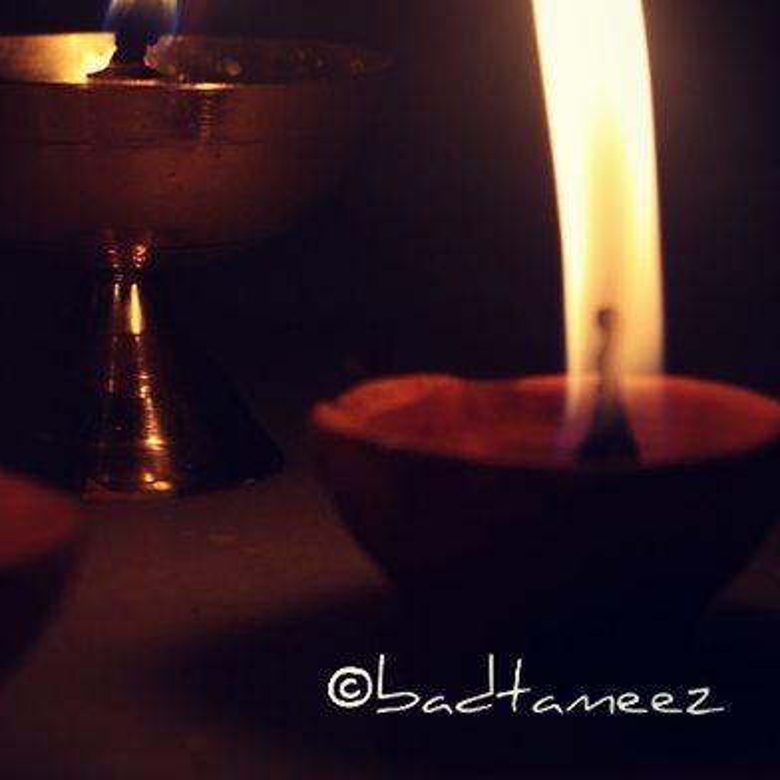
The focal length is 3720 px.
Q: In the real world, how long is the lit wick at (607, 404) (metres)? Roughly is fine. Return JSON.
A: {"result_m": 0.02}
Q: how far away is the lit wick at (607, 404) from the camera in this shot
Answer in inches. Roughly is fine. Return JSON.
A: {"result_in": 18}
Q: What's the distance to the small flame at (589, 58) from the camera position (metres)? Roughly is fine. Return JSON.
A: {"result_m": 0.48}
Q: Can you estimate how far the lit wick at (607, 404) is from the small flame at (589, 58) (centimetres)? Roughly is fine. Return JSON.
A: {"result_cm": 6}
